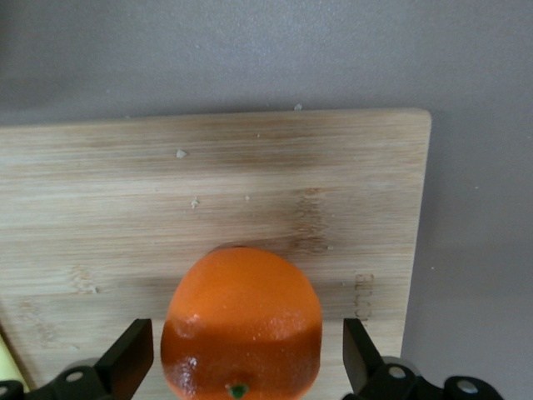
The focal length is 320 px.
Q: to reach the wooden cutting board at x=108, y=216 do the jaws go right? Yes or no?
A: no
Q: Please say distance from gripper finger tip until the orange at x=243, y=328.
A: 46mm
